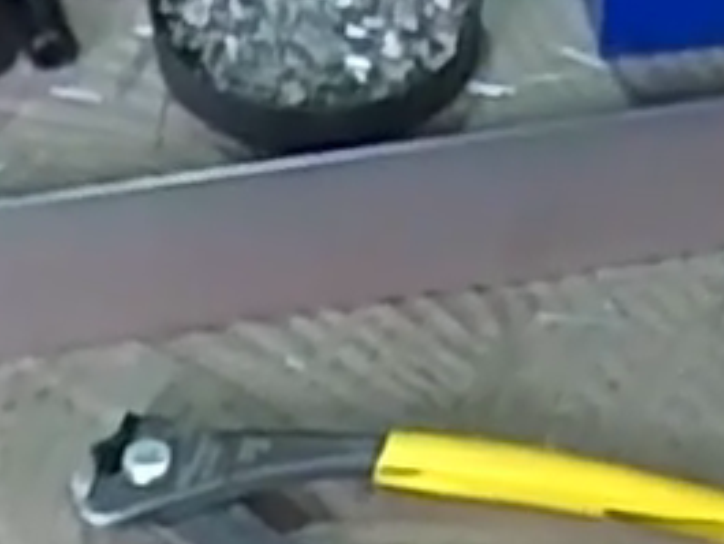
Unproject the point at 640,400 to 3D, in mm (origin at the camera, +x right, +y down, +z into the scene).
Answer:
(63, 29, 409)

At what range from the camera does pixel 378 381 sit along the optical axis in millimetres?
413

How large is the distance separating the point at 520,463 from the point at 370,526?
3.5cm

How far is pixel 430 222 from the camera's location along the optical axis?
423 millimetres

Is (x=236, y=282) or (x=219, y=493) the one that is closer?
(x=219, y=493)

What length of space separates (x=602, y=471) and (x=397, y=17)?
0.155 metres

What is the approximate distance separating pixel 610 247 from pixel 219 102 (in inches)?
4.26

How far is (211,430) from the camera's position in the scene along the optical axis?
0.394m

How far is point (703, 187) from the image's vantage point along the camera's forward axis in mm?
430

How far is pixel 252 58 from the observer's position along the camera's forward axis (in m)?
0.474

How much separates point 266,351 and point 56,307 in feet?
0.160

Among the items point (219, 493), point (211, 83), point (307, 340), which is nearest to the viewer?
point (219, 493)

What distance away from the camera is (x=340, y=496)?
39.3 cm

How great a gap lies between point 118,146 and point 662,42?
0.475 ft

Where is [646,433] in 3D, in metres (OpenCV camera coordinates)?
(0.064, 0.036, 0.404)

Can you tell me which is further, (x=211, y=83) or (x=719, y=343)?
(x=211, y=83)

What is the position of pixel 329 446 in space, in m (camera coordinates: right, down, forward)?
(-0.007, 0.037, 0.389)

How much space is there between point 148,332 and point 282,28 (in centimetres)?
10.1

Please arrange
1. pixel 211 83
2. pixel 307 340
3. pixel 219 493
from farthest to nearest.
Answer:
pixel 211 83 → pixel 307 340 → pixel 219 493

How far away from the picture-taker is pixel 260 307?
0.427m

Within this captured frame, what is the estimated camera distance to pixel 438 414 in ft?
1.339

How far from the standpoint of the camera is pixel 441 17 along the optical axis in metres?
0.481
